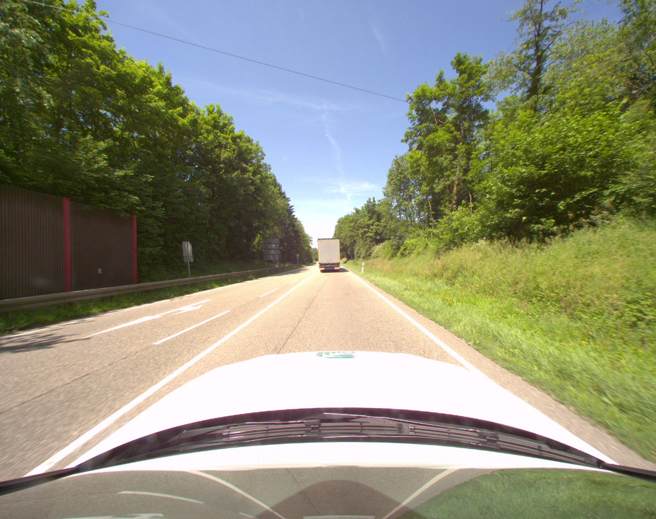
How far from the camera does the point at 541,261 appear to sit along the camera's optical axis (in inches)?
265

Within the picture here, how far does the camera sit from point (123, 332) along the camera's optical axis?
18.3 ft

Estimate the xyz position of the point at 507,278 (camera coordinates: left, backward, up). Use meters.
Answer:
(-5.30, -7.43, -0.61)

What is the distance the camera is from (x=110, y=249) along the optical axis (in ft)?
36.5

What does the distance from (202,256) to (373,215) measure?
3606 centimetres

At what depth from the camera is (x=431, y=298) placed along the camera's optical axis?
7.84m

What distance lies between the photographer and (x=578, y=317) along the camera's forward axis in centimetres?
493

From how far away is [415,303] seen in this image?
317 inches

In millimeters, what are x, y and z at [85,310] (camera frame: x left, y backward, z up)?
(8074, -8021, -1691)

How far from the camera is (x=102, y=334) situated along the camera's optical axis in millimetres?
5473

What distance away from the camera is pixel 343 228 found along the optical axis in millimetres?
74063

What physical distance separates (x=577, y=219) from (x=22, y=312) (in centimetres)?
1777

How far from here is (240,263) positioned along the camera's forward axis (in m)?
30.7

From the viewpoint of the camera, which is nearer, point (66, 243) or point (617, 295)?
point (617, 295)

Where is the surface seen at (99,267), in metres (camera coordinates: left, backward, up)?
(10.10, -10.64, -0.41)

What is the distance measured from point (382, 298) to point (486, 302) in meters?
3.45

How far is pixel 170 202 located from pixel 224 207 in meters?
10.00

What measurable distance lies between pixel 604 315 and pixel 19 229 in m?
15.7

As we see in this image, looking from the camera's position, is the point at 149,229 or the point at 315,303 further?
the point at 149,229

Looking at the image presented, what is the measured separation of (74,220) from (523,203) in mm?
17018

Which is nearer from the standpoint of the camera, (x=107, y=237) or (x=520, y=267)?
(x=520, y=267)

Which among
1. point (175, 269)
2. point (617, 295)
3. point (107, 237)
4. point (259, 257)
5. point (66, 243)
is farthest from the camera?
point (259, 257)

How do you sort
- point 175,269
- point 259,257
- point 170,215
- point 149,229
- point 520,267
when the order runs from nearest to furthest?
point 520,267 < point 149,229 < point 170,215 < point 175,269 < point 259,257
